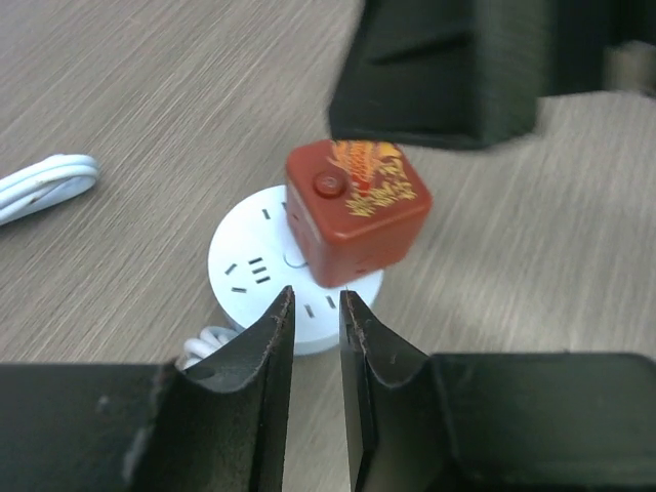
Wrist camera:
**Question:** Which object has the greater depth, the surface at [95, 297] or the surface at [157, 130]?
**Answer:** surface at [157, 130]

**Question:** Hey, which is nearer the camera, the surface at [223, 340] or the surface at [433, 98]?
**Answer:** surface at [433, 98]

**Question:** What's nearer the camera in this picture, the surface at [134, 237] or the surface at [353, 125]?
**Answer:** surface at [353, 125]

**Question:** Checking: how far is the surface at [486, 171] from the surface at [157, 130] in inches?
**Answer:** 9.7

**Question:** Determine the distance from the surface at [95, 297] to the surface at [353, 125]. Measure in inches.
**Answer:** 8.2

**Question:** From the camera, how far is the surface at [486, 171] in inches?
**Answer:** 11.6

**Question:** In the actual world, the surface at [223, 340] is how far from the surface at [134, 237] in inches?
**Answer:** 4.4

